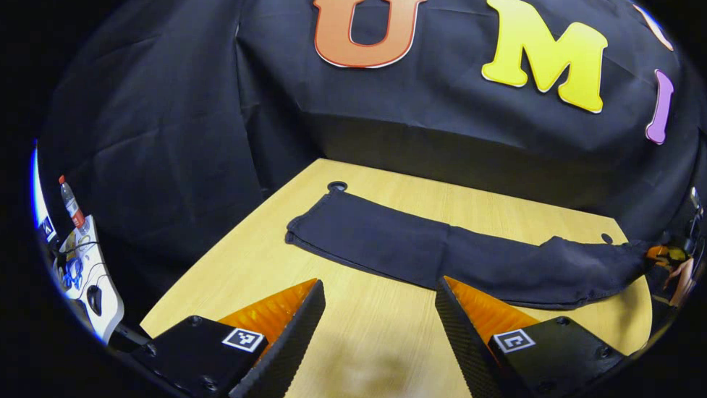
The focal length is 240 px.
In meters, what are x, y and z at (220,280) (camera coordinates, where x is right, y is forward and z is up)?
(-0.261, 0.368, -0.176)

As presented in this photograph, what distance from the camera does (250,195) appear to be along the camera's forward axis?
885mm

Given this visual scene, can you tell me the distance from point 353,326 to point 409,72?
2.056ft

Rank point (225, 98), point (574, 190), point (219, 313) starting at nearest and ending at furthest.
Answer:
point (219, 313) → point (574, 190) → point (225, 98)

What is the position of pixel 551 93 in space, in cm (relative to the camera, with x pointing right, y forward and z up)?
(47.4, 35.6, 29.7)

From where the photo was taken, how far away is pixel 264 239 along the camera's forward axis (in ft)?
1.55

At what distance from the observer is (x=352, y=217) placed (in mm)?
538

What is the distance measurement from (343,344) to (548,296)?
0.40m

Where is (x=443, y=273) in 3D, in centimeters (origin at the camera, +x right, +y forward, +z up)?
(16.4, 39.1, -16.1)

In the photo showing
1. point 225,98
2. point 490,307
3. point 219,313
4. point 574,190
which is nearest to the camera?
point 490,307

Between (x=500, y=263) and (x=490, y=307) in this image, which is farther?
(x=500, y=263)

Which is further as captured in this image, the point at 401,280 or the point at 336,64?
the point at 336,64

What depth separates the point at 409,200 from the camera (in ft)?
2.01

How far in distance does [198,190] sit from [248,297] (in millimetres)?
603

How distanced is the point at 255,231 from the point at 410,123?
495 millimetres

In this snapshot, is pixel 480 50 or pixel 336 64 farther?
pixel 336 64

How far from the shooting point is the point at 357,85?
561 mm

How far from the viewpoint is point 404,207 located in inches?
23.06

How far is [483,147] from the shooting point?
0.54 m

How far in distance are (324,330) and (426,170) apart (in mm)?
555

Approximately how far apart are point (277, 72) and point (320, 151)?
34.8cm

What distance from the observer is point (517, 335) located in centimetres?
6.0

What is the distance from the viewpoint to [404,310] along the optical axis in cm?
33.4
